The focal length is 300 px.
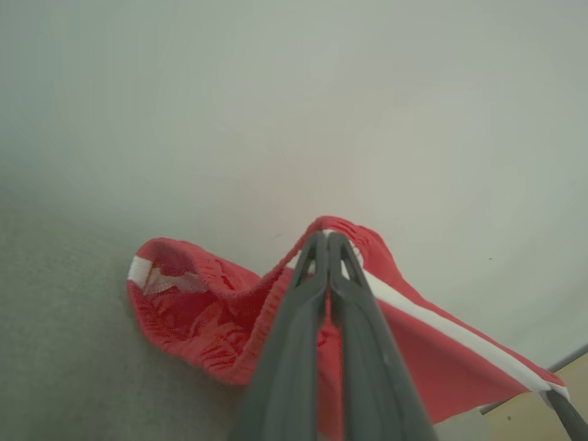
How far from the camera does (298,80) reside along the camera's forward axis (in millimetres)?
316

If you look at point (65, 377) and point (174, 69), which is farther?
point (174, 69)

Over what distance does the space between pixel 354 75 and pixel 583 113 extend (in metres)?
0.378

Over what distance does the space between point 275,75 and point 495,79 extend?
279 mm

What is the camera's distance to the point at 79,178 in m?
0.326

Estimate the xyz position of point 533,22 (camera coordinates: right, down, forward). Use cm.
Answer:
(28.4, -23.7, 32.5)

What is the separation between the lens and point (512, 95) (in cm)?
37.2

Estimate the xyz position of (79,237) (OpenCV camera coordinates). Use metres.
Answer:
(-0.135, 0.011, 0.192)

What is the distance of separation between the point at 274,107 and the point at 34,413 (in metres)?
0.302

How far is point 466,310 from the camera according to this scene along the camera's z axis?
24.63 inches

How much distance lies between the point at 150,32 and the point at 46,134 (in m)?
0.143

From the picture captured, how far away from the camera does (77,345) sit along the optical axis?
0.139 meters

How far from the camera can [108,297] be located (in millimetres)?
172

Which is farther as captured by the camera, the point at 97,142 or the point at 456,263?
the point at 456,263

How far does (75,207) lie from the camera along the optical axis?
343 millimetres

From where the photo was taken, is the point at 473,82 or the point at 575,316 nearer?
the point at 473,82

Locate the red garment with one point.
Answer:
(199, 318)

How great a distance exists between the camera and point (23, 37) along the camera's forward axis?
25.6 cm
